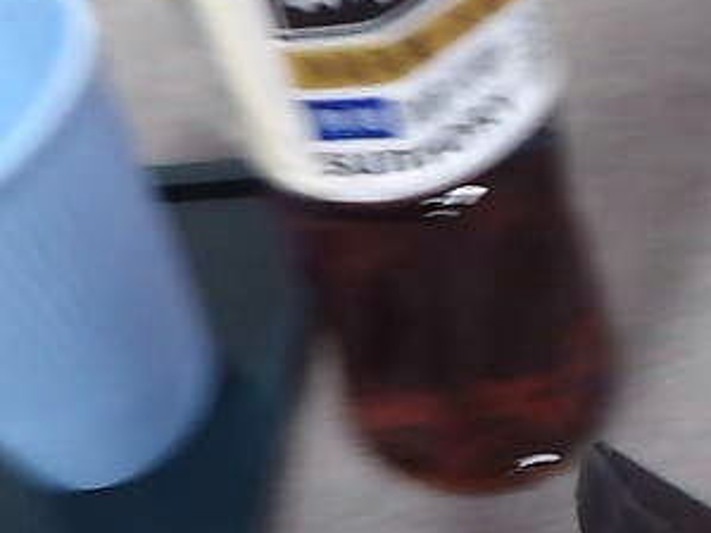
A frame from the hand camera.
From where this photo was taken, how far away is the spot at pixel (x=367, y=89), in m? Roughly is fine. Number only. 0.16
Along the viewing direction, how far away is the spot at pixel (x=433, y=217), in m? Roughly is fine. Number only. 0.18
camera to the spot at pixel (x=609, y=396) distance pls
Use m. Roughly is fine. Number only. 0.25
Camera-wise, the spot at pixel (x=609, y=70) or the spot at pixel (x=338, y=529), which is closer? spot at pixel (x=338, y=529)
